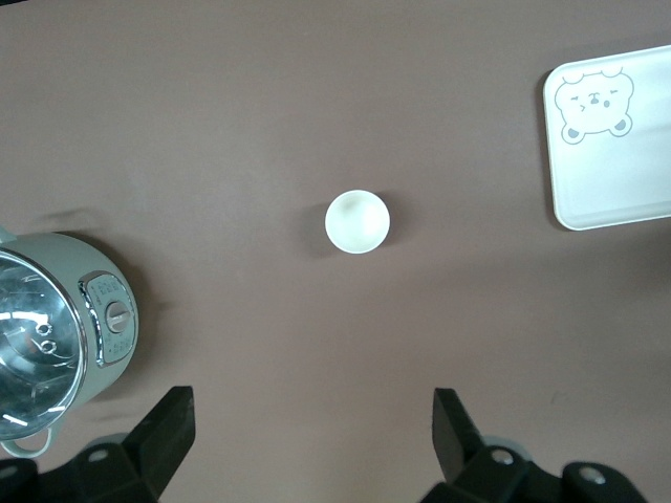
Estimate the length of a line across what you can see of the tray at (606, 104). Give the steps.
Actual size: about 22.0 cm
Edges: (605, 58), (620, 223)
Size in the image = sqrt((620 - 605)^2 + (223 - 58)^2) = 166 px
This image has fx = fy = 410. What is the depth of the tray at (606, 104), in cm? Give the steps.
Distance = focal length * actual size / size in the image = 410 * 22.0 / 166 = 54.3 cm
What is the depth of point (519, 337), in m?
0.59
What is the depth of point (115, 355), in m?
0.53
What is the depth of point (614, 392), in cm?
59.2
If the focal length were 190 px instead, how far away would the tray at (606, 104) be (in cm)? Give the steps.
Distance = focal length * actual size / size in the image = 190 * 22.0 / 166 = 25.2 cm
